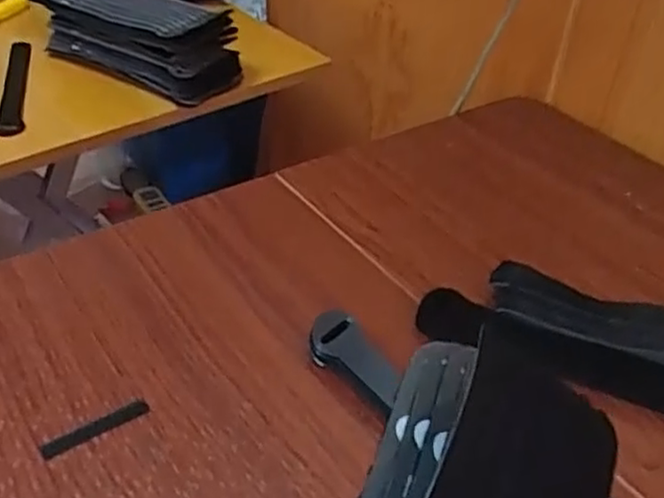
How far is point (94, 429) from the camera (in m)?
0.352
